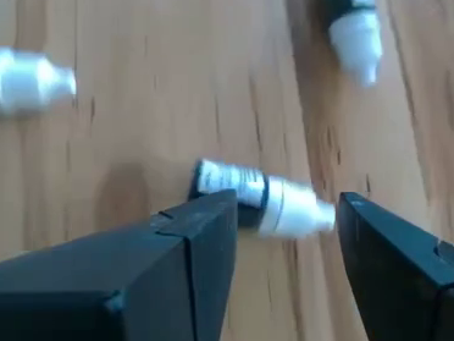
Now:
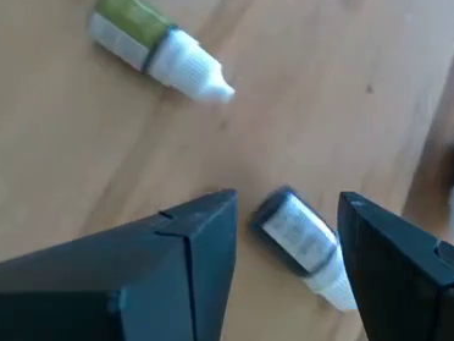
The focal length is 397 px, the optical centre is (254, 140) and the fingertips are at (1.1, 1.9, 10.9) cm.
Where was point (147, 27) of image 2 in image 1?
out of view
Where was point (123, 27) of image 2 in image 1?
out of view
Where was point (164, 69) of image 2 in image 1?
out of view
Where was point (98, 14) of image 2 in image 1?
out of view
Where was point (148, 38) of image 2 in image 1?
out of view
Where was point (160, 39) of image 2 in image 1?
out of view
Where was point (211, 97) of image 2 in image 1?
[58, 94]
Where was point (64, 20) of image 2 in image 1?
out of view
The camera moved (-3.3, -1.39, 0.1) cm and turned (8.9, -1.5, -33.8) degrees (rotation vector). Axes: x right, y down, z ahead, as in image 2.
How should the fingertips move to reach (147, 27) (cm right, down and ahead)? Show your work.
Match in image 1: out of view, so can't triangulate
Estimated depth ≈ 12.1 cm
Right of the camera = (x - centre x) × depth / focal length = (147 - 254) × 12.1 / 397 = -3.3 cm
Down from the camera = (y - centre y) × depth / focal length = (27 - 140) × 12.1 / 397 = -3.4 cm
Offset = (right, down, depth) - fingertips = (-3.3, -3.4, 12.1) - (1.1, 1.9, 10.9) = (-4.4, -5.3, 1.2) cm
Between the fingers? no
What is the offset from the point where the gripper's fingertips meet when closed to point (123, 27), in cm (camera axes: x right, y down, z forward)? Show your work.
Match in image 1: out of view, so can't triangulate
Estimated depth ≈ 12.0 cm
Right of the camera = (x - centre x) × depth / focal length = (123 - 254) × 12.0 / 397 = -4.0 cm
Down from the camera = (y - centre y) × depth / focal length = (27 - 140) × 12.0 / 397 = -3.4 cm
Offset = (right, down, depth) - fingertips = (-4.0, -3.4, 12.0) - (1.1, 1.9, 10.9) = (-5.1, -5.3, 1.1) cm
Between the fingers? no
